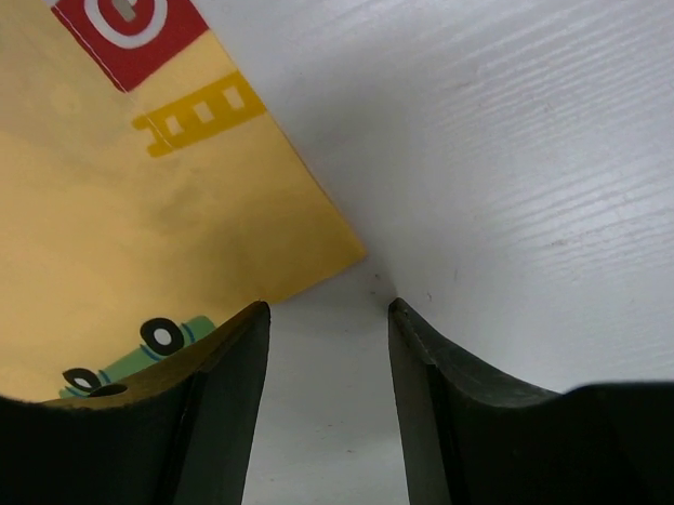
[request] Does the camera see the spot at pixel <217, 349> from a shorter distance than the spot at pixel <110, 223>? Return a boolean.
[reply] true
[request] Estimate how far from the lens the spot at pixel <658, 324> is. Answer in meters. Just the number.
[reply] 0.143
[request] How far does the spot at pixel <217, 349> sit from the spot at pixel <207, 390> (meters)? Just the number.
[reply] 0.017
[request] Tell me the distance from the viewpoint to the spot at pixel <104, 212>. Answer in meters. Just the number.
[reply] 0.144
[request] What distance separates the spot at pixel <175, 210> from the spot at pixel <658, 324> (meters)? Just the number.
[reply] 0.167
